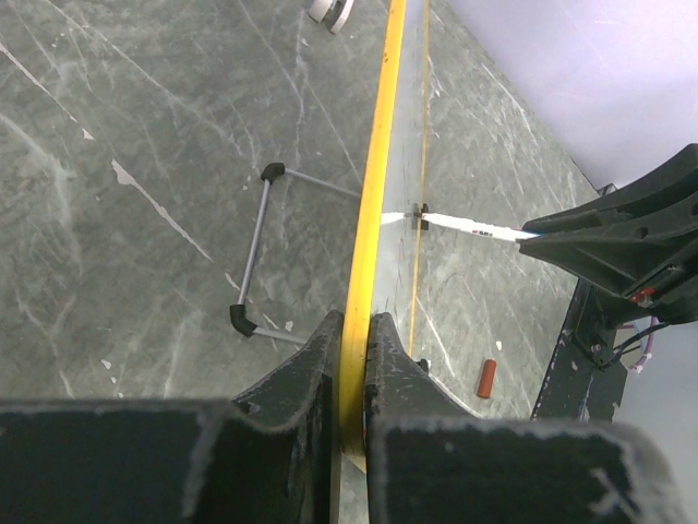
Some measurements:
Operator: What's the camera's distance to the surface at <639, 74>, in centimeters? Tell me briefly.
Robot: About 68.6cm from the camera.
Operator: I need the actual distance from the surface at <639, 74> to the surface at <464, 201>, not the on-screen one. Measure in centimeters. Tell me briefly.
Robot: It comes to 39.6cm.
Operator: What's the depth of the surface at <35, 357> in this frame, in centimeters? Tell me briefly.
Robot: 27.8cm, roughly.
Operator: Is the surface at <365, 277> set back farther from the camera than the surface at <464, 201>? Reply YES or NO.
Robot: NO
Operator: Which lies at the greater depth: the surface at <471, 368> or the surface at <582, 323>? Tell me briefly.
Robot: The surface at <582, 323> is the farther one.
Operator: The surface at <582, 323> from the surface at <365, 277>, distance, in centimeters? Tell me briefly.
Robot: ~54.9cm
Operator: The surface at <34, 302> is how far from the camera, in centimeters? Tell me briefly.
Robot: It's about 28.8cm away.
